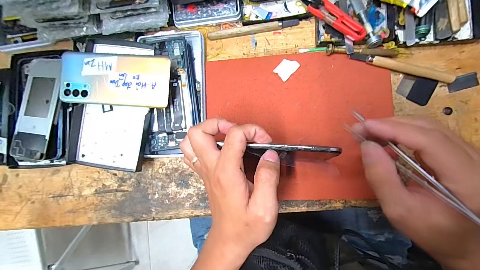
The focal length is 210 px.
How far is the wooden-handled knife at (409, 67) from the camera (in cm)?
27.0
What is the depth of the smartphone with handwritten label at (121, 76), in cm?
28.0
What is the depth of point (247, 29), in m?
0.29
